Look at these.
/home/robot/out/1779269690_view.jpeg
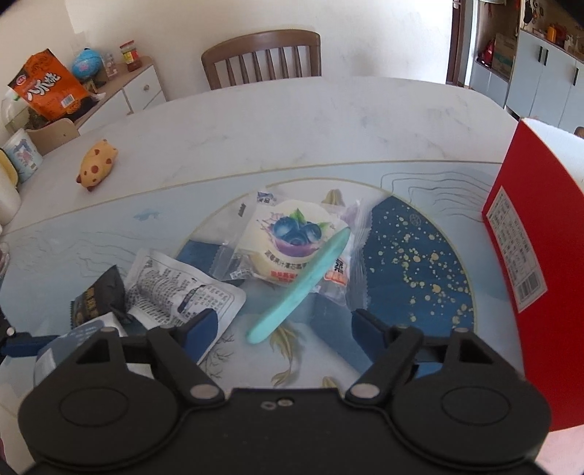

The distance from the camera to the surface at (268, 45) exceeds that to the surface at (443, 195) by 0.58 metres.
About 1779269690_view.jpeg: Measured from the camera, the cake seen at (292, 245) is 0.17 metres away.
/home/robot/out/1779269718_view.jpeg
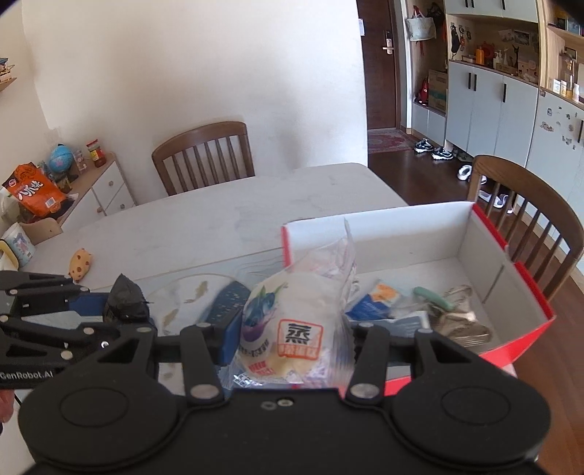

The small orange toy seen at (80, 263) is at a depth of 0.48 metres.
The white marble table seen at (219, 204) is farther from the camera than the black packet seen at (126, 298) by 0.45 metres.
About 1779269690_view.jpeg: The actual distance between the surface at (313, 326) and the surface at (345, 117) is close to 0.29 metres.
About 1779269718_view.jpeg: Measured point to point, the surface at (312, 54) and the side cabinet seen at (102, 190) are 1.12 metres apart.
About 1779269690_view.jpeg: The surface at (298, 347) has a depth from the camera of 0.17 metres.
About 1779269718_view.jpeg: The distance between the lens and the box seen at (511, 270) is 0.24 metres.
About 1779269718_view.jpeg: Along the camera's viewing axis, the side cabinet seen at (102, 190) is 0.99 metres out.
